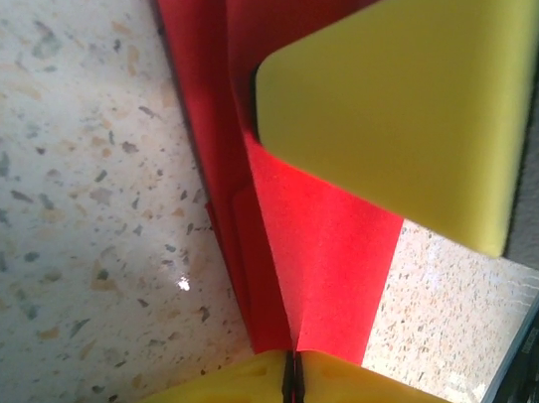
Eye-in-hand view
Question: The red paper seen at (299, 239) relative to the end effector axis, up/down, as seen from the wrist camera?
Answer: 1 inch up

